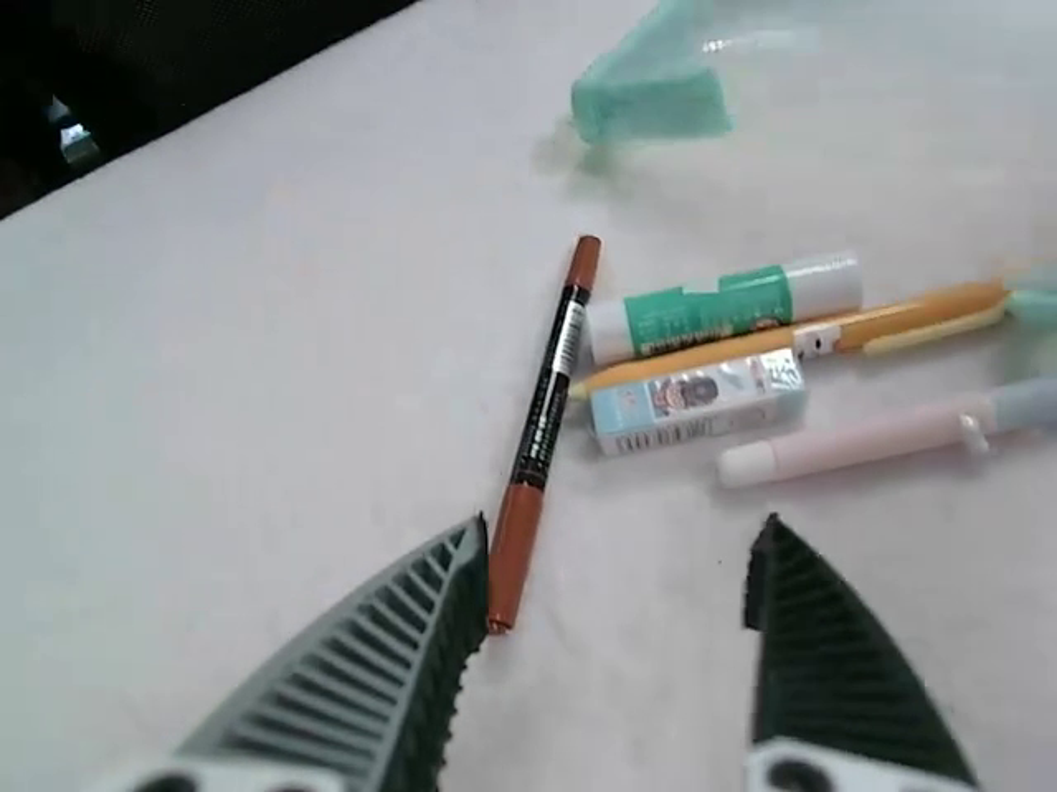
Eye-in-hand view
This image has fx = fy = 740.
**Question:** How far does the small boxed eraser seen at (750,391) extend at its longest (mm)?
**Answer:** That's around 61 millimetres.

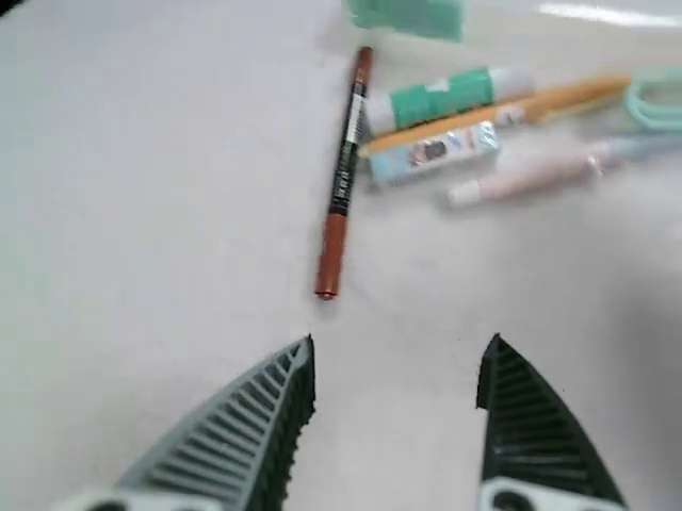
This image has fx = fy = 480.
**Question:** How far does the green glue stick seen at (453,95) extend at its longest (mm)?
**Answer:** That's around 86 millimetres.

